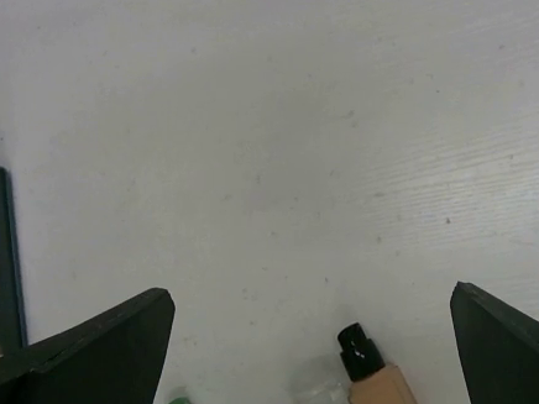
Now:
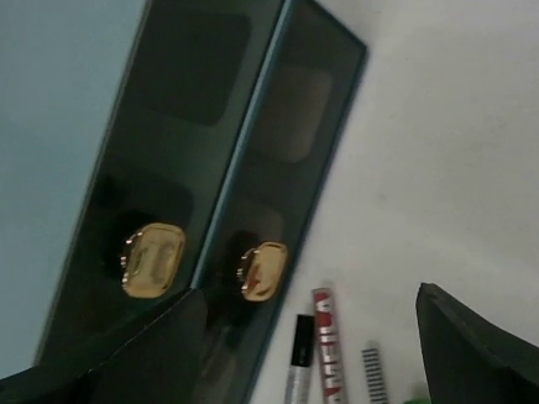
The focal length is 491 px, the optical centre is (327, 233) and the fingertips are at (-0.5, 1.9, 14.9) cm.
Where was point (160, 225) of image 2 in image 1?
out of view
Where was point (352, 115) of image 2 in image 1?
[20, 226]
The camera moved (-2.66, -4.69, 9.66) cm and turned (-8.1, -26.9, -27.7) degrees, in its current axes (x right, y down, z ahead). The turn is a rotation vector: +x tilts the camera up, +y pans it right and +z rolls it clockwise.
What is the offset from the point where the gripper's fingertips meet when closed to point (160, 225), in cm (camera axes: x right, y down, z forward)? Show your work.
Match in image 1: out of view, so can't triangulate
Depth: about 24.3 cm
Right of the camera = (x - centre x) * depth / focal length = (160 - 327) * 24.3 / 491 = -8.3 cm
Down from the camera = (y - centre y) * depth / focal length = (225 - 233) * 24.3 / 491 = -0.4 cm
Offset = (right, down, depth) - fingertips = (-8.3, -0.4, 24.3) - (-0.5, 1.9, 14.9) = (-7.8, -2.3, 9.4) cm
If I closed now, would that point be between the fingertips? no
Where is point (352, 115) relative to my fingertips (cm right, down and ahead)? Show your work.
Match in image 1: (20, 226)
Lens distortion: small, but the point shifts too little to triangulate reliably
Depth: about 33.7 cm
Right of the camera = (x - centre x) * depth / focal length = (352 - 327) * 33.7 / 491 = 1.7 cm
Down from the camera = (y - centre y) * depth / focal length = (115 - 233) * 33.7 / 491 = -8.1 cm
Offset = (right, down, depth) - fingertips = (1.7, -8.1, 33.7) - (-0.5, 1.9, 14.9) = (2.2, -10.0, 18.8) cm
If I closed now, would that point be between the fingertips? no
